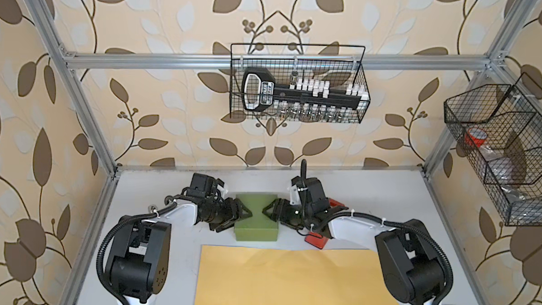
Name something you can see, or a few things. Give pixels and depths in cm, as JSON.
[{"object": "red cap in basket", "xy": [477, 139], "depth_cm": 81.9}, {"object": "black socket set holder", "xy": [260, 90], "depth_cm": 85.3}]
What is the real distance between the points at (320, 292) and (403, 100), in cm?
64.3
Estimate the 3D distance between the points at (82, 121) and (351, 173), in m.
0.935
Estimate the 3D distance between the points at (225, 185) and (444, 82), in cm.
72.6
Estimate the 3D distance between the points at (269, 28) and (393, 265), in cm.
67.3
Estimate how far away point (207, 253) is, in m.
1.006
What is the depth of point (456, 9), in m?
0.833
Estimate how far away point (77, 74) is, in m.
0.988
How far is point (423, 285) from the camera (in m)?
0.565
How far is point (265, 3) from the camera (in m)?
0.833
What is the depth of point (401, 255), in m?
0.574
